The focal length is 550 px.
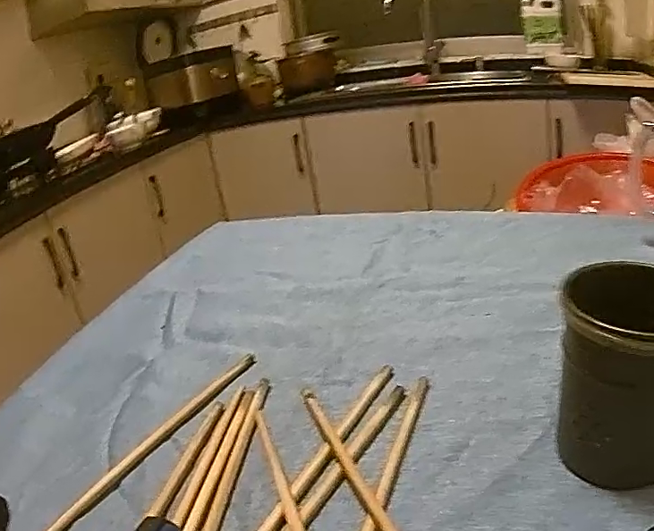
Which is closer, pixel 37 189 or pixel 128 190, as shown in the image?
pixel 37 189

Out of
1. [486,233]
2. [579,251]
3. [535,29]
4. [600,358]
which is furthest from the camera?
[535,29]

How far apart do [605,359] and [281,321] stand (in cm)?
30.4

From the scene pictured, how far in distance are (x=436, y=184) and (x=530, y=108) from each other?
0.37 metres

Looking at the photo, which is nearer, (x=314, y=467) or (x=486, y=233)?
(x=314, y=467)

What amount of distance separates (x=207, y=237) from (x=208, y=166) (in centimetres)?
114.5

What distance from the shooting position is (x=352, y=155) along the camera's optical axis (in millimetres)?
1677

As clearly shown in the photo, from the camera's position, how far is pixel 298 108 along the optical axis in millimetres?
1685

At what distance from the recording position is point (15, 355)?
1081 mm

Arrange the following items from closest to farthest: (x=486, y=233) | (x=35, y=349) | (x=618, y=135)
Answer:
1. (x=486, y=233)
2. (x=35, y=349)
3. (x=618, y=135)

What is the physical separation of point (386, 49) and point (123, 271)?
1349 millimetres

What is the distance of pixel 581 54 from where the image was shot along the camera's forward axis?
1.74 metres

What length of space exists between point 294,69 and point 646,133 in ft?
5.48

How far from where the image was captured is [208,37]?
2.23 meters

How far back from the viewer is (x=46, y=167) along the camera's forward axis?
57.08 inches

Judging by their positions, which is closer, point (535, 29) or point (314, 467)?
point (314, 467)

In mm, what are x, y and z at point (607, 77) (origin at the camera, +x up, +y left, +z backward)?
(577, -774, -1375)

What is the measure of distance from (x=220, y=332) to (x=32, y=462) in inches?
7.84

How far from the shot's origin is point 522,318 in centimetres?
41.8

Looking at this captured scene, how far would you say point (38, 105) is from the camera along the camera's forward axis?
5.644 ft

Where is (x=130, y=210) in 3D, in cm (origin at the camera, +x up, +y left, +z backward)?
(16.7, 55.0, -147.0)

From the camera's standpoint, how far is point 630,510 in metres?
0.23

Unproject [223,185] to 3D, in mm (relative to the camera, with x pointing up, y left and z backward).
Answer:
(281, 360, -1872)
